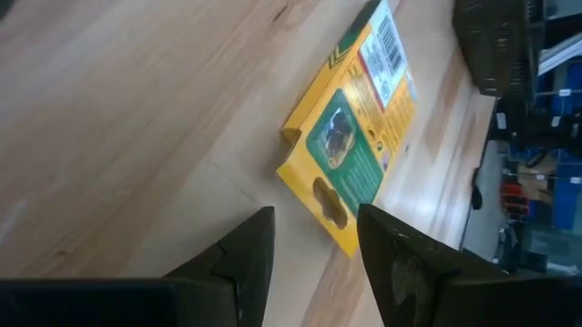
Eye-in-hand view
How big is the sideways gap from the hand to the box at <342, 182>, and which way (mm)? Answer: right by 11 millimeters
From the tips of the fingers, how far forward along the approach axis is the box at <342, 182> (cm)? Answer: 2.1 centimeters
